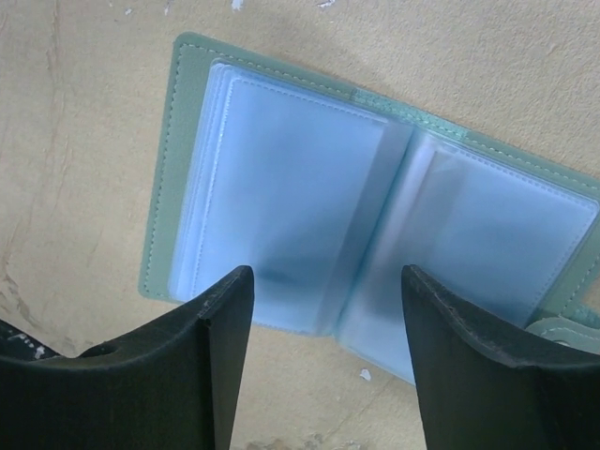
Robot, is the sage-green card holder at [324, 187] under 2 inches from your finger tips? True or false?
true
